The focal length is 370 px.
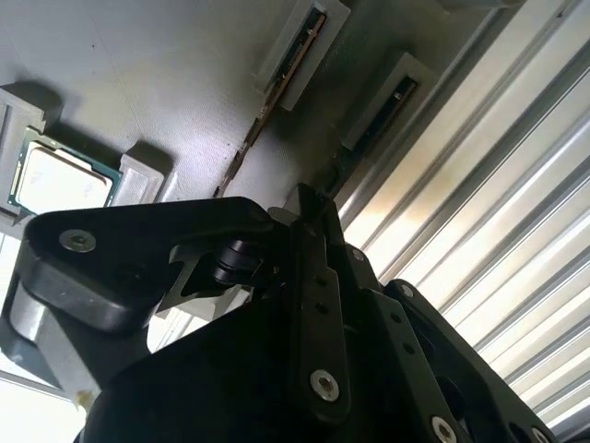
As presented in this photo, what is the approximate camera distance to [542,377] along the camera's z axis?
227mm

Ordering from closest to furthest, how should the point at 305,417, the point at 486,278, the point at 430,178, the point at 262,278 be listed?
the point at 305,417
the point at 262,278
the point at 430,178
the point at 486,278

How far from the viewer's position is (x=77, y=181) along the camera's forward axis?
14.3cm

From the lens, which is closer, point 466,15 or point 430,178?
point 466,15

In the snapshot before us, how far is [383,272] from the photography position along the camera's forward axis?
188mm

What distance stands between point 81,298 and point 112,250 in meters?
0.01

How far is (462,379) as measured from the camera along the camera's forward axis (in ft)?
0.29

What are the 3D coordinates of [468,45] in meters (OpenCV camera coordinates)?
(0.066, -0.066, 0.137)

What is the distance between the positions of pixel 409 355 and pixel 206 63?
117 millimetres

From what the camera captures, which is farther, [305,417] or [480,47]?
[480,47]

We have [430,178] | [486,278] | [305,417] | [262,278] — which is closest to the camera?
[305,417]

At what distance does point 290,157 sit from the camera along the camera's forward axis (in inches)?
5.93

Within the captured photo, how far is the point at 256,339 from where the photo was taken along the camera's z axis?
3.03 inches

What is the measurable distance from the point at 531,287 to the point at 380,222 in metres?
0.10

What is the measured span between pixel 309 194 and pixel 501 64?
90 millimetres

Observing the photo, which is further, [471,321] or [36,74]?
[471,321]

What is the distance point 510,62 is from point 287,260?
0.388ft

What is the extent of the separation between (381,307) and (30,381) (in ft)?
0.80

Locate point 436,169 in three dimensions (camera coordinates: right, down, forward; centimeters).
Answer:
(6.3, -2.3, 16.1)

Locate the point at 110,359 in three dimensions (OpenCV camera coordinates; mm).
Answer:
(-33, 25, 66)

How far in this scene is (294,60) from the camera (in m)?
0.12

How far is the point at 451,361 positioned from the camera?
0.305 feet

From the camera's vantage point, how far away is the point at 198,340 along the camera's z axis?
0.235 ft
